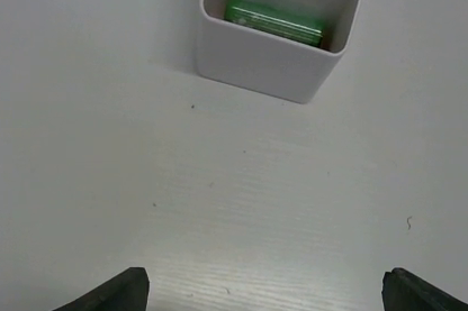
forward TCP travel left to the green tube near (273, 20): 22 centimeters
